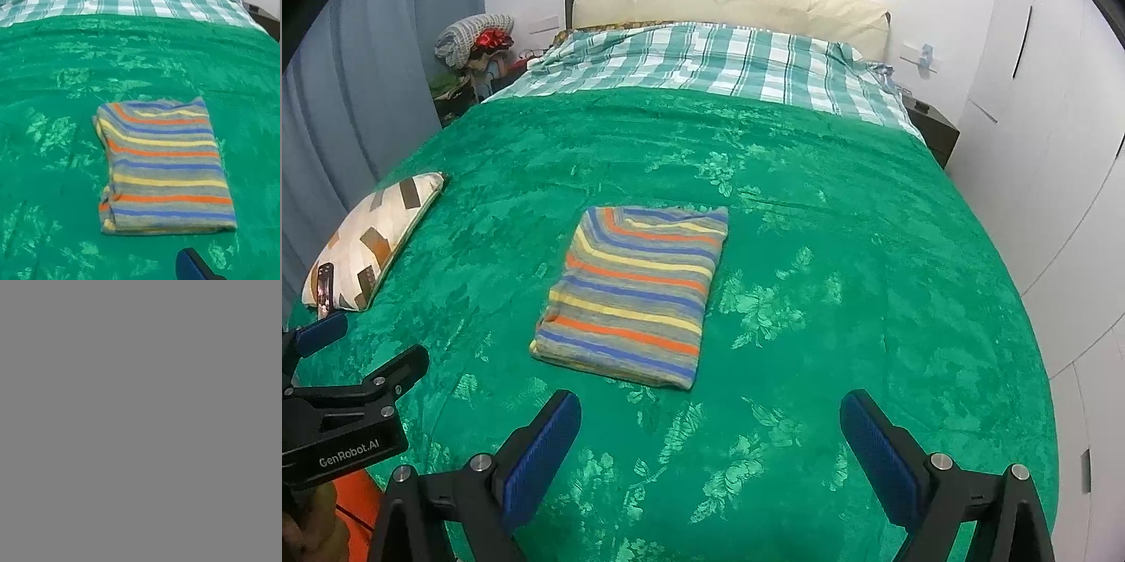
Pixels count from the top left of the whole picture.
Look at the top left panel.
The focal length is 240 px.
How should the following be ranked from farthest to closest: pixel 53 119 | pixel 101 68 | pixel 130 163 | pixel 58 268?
pixel 101 68
pixel 53 119
pixel 130 163
pixel 58 268

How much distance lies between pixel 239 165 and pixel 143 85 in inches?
10.06

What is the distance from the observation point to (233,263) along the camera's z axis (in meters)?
0.27

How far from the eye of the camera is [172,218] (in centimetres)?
29.9

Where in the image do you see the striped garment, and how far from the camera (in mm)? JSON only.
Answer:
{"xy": [164, 166], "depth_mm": 353}

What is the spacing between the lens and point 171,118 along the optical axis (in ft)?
1.42

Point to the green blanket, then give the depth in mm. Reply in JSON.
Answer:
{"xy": [38, 163], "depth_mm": 348}

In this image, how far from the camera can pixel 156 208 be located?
30.8cm

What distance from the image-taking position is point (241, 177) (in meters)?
0.37

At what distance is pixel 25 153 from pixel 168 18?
843mm

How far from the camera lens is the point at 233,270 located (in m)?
0.27

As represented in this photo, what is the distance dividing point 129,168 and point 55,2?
112.3cm

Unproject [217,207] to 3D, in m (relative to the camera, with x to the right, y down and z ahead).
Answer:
(0.113, 0.089, 0.321)

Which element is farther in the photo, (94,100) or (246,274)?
(94,100)

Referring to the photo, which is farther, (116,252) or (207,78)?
(207,78)

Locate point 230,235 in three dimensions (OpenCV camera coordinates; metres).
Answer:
(0.131, 0.122, 0.298)

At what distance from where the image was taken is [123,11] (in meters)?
0.97

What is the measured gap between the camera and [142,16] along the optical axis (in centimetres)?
91.0

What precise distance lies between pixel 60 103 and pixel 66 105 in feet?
0.05
